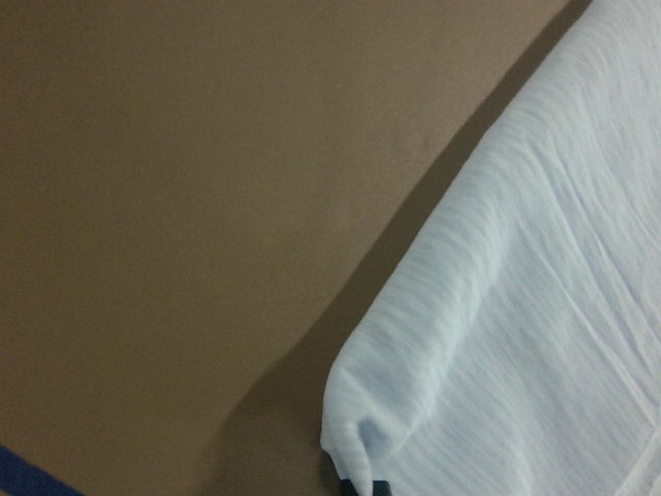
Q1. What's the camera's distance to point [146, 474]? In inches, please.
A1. Estimated at 6.0 inches.

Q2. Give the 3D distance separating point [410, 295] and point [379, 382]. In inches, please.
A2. Estimated: 1.3 inches.

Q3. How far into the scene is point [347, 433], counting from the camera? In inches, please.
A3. I'd say 6.2 inches.

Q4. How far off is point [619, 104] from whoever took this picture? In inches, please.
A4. That's 8.8 inches.

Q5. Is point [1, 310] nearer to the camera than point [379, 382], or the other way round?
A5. That's point [1, 310].

